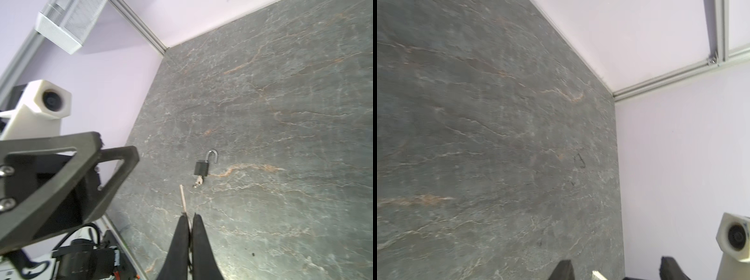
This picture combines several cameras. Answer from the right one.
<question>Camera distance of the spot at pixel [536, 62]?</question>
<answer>Approximately 19.0 inches</answer>
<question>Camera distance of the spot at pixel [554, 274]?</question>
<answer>Approximately 3.3 inches</answer>
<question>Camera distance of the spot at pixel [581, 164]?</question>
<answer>Approximately 21.1 inches</answer>
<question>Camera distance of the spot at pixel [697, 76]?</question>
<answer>Approximately 26.5 inches</answer>
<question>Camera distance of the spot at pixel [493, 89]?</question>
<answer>Approximately 15.0 inches</answer>
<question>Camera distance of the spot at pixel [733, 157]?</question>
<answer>Approximately 21.5 inches</answer>
